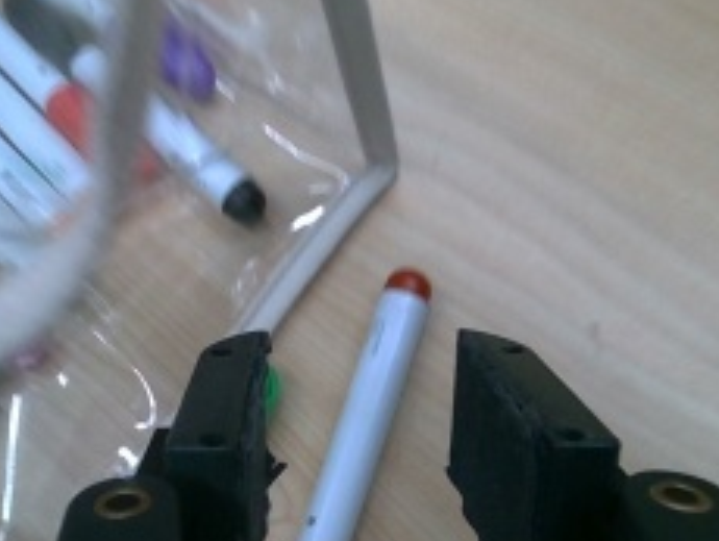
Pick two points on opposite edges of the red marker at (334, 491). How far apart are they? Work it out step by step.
Real size: about 1.4 cm
Edges: (317, 486), (365, 502)
Size in the image = sqrt((365 - 317)^2 + (502 - 486)^2) = 51 px
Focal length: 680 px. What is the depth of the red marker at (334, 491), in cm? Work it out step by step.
Distance from the camera = focal length * real size / size in the image = 680 * 1.4 / 51 = 18.7 cm
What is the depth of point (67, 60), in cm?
23.9
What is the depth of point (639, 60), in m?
0.231
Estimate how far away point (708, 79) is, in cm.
22.6
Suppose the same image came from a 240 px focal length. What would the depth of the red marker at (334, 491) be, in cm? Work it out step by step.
Distance from the camera = focal length * real size / size in the image = 240 * 1.4 / 51 = 6.6 cm
